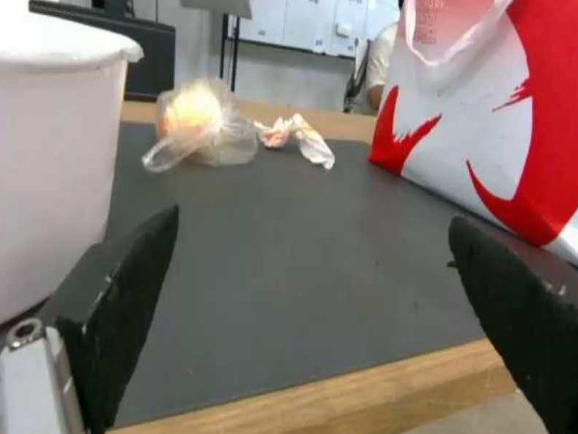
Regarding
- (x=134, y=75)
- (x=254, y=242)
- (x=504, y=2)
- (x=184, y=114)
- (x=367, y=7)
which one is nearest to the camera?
(x=254, y=242)

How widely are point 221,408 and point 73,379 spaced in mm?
83

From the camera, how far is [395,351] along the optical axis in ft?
0.636

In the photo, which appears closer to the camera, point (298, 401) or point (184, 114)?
point (298, 401)

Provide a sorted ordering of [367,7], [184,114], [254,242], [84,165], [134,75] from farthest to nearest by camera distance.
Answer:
[367,7] > [134,75] > [184,114] > [254,242] > [84,165]

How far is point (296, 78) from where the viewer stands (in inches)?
128.88

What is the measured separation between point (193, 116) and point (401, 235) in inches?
8.92

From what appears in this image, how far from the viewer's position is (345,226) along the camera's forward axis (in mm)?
312

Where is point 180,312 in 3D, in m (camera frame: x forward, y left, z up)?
(0.185, 0.057, -0.038)

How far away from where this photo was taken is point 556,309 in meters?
0.080

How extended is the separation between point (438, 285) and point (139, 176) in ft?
0.854

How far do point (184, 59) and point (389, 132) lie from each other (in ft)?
8.549

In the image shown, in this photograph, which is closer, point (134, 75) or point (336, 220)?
point (336, 220)

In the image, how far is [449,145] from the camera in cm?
38.9

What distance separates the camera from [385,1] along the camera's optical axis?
3.246 m

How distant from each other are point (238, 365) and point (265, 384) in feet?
0.050

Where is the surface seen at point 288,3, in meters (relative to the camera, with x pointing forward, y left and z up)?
(2.866, 0.007, 1.285)

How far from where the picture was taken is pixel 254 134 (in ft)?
1.336

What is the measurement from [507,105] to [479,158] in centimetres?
4.8

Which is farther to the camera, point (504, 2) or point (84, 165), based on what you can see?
point (504, 2)

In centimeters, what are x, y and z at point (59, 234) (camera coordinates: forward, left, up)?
(16.1, 10.6, -0.6)

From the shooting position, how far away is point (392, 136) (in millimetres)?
466

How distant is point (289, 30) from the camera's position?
2933mm
